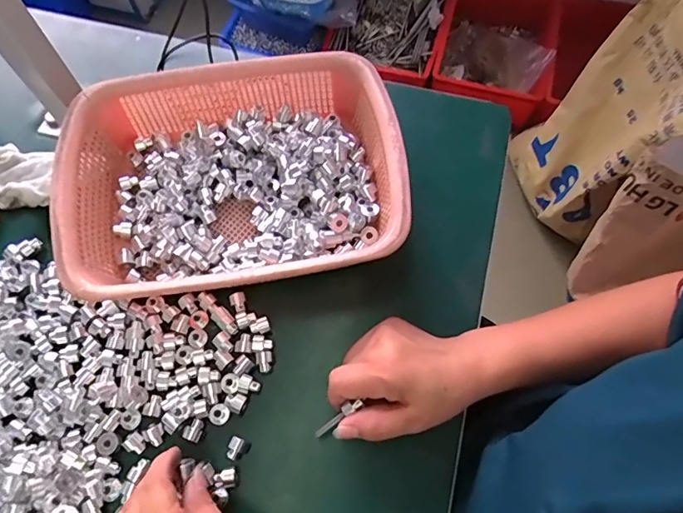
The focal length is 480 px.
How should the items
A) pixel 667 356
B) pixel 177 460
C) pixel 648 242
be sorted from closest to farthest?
pixel 667 356
pixel 177 460
pixel 648 242

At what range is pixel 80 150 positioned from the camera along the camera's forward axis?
1.420 ft

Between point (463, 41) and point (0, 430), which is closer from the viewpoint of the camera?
point (0, 430)

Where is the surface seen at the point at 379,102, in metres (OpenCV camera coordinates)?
(0.035, -0.140, 0.438)

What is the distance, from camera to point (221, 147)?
19.37 inches

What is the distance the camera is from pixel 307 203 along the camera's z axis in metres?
0.465

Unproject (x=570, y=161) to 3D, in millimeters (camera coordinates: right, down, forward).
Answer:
(527, -219, 1111)

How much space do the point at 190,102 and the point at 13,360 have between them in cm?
28.5

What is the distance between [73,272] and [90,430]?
0.130 metres

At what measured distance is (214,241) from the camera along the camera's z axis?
449mm

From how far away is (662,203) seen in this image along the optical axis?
796 millimetres

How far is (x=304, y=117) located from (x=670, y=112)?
71.1 centimetres

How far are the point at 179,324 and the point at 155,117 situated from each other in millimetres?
214

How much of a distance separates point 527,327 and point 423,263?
111mm

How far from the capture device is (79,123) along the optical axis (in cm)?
43.3

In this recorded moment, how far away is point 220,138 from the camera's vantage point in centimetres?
49.2

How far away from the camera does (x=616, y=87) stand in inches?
39.46

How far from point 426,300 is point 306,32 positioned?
102.0cm

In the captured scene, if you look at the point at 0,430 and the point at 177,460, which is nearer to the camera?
the point at 177,460

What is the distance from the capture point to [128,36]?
1.855 ft

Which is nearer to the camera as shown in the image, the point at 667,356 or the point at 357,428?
the point at 667,356

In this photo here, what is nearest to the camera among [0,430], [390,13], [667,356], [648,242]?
[667,356]

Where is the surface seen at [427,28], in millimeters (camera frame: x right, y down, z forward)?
(227, -603, 1278)
